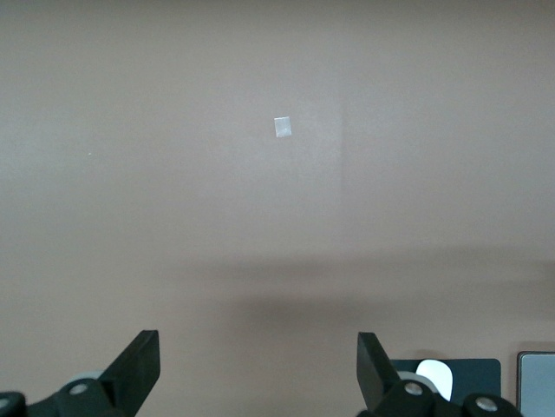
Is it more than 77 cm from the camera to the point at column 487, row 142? No
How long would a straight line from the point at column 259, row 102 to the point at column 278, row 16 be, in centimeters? About 13.2 cm
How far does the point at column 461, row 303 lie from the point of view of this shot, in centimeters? About 53.2 cm
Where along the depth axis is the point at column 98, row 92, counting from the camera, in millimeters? About 544 mm
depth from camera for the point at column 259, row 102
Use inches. About 20.7 in
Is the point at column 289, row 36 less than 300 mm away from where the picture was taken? No
